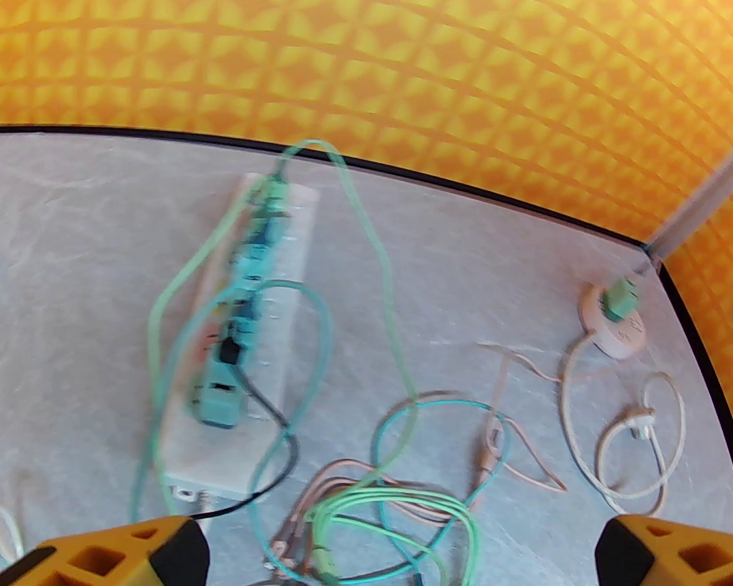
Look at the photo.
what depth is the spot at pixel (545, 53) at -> 45.9 centimeters
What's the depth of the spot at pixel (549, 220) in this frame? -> 64.5 centimeters
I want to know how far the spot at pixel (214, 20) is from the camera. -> 39.0 centimeters
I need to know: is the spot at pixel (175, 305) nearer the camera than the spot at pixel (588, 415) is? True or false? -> True
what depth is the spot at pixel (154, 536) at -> 7.8 centimeters
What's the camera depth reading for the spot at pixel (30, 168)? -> 37.6 centimeters
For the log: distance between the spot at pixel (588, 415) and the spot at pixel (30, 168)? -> 67.2 centimeters
